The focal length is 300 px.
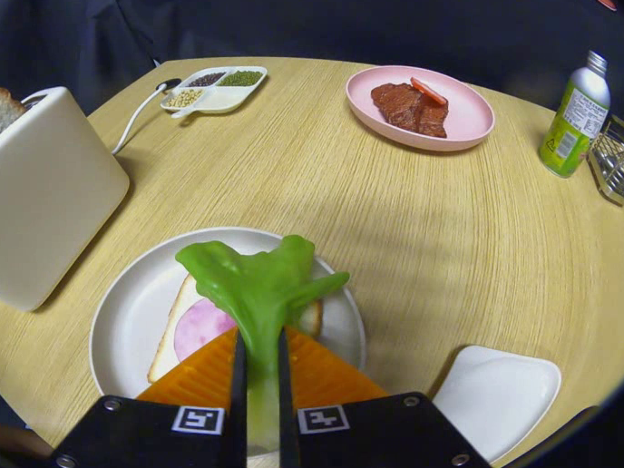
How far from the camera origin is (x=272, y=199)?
290 mm

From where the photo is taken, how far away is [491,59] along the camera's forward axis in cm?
40.1

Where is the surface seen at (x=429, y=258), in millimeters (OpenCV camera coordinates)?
(103, 26, 246)

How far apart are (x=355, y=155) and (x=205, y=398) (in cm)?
30.2

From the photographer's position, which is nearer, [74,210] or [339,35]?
[74,210]

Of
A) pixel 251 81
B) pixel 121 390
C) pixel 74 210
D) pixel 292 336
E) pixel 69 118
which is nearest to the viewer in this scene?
pixel 292 336

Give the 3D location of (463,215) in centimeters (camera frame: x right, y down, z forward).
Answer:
(15.1, -1.7, 26.7)

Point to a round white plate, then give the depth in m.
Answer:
(128, 307), 0.199 m

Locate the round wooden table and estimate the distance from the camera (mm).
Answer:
(445, 234), 258 mm

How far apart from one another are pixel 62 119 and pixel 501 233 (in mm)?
423

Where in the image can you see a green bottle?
(574, 116)

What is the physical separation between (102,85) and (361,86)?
2.745 ft

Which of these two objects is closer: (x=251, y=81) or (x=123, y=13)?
(x=251, y=81)

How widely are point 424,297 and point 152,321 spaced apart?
0.215 m

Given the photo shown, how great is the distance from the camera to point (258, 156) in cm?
32.8

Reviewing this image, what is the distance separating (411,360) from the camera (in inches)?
7.76

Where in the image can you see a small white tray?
(495, 397)

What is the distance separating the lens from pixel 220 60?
528mm

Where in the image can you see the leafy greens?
(259,284)

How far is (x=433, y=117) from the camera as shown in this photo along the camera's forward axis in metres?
0.326

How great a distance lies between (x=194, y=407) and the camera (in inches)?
2.68

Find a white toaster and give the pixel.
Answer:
(24, 198)

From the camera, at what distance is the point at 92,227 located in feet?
0.805
